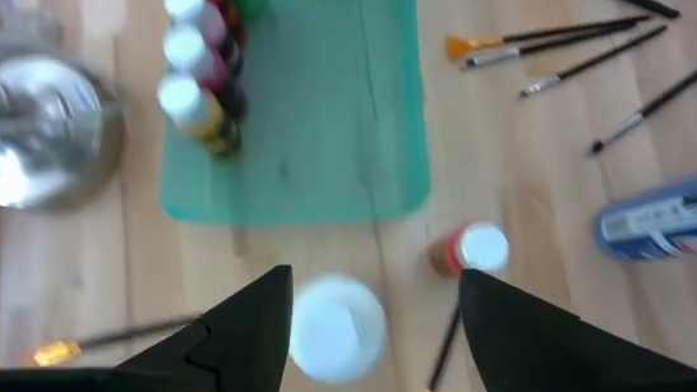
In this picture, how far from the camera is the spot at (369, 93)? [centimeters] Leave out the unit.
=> 37
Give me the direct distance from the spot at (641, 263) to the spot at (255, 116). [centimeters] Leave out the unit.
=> 34
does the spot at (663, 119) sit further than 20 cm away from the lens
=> yep
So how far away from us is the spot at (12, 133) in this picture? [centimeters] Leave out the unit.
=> 30
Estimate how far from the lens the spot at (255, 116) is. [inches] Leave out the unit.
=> 14
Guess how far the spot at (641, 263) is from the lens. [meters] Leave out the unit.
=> 0.33
